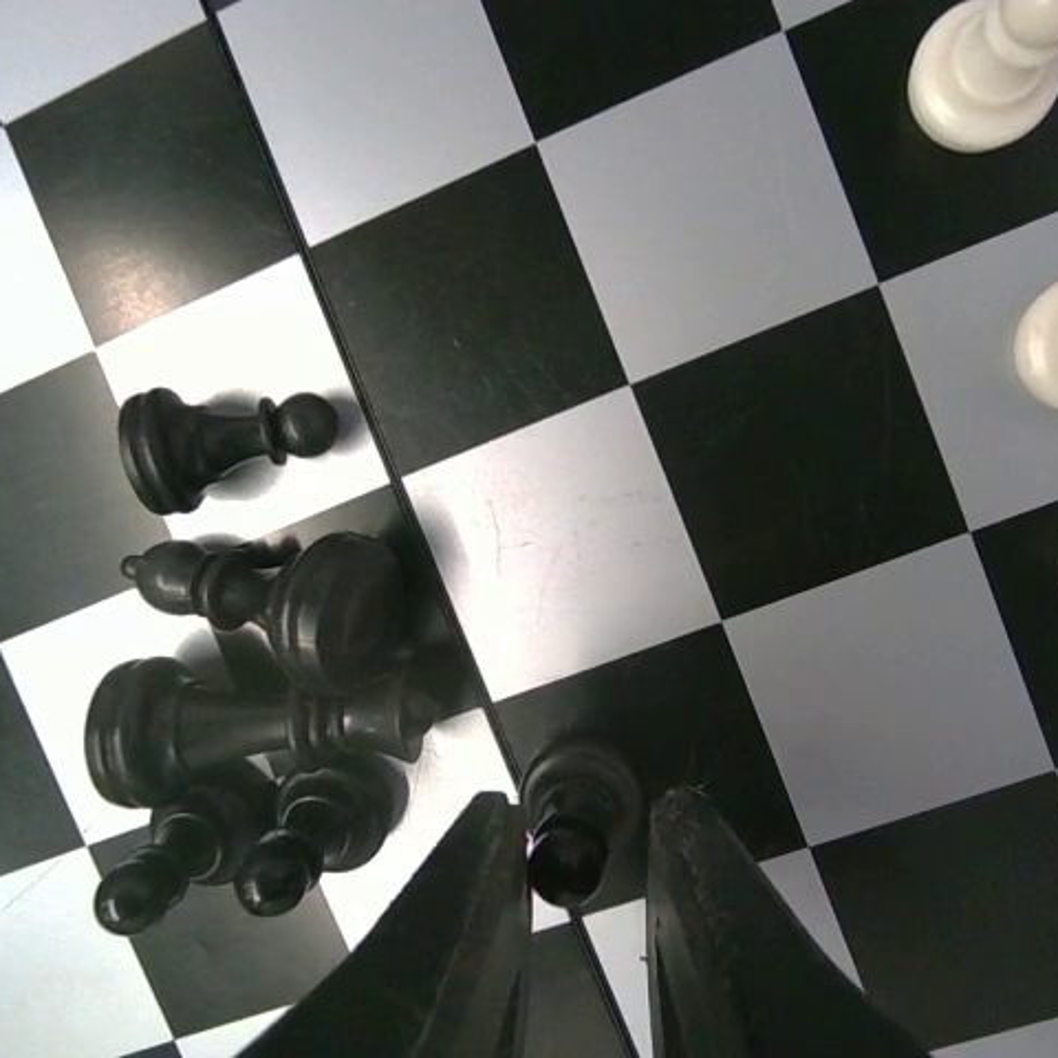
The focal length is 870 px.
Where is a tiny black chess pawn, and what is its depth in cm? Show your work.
Position in the image: (177, 446)
Opposite edges: (123, 466), (324, 399)
Apparent size = sqrt((324 - 123)^2 + (466 - 399)^2) = 212 px
True size: about 2.4 cm
Distance from the camera = focal length * true size / apparent size = 870 * 2.4 / 212 = 9.8 cm
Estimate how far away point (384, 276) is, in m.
0.108
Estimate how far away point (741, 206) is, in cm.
10.2
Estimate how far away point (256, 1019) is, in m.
0.123
